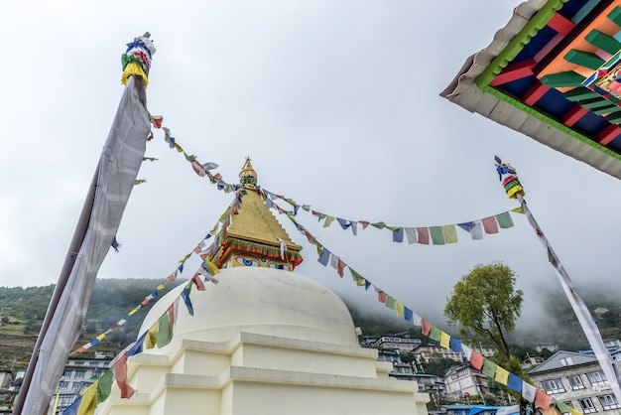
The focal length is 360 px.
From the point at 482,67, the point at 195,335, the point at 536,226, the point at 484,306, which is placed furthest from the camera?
the point at 484,306

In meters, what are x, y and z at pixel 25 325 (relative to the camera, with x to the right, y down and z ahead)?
(-26.73, 11.02, 33.88)

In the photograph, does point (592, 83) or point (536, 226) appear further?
point (536, 226)

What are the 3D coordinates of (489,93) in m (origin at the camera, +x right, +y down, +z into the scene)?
(1.55, -0.98, 3.13)

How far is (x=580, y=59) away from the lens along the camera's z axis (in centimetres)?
278

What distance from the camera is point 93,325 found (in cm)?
3425

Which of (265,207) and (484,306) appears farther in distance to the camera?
(484,306)

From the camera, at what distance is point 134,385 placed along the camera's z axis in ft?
19.9

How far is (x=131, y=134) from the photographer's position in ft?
10.0

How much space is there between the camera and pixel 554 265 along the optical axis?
4180 mm

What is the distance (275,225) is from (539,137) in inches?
333

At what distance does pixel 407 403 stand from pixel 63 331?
226 inches

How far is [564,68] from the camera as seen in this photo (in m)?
2.89

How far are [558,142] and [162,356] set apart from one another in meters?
6.62

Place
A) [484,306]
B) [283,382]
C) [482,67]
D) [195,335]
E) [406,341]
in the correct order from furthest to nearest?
[406,341]
[484,306]
[195,335]
[283,382]
[482,67]

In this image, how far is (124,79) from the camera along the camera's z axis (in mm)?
3369

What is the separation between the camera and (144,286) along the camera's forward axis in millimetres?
46875

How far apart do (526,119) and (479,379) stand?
1706 inches

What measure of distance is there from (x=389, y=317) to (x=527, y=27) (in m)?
66.7

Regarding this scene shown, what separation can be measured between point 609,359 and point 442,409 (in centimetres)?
3152

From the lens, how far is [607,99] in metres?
3.01

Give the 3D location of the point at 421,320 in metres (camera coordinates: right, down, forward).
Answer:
(1.92, 1.96, 6.28)
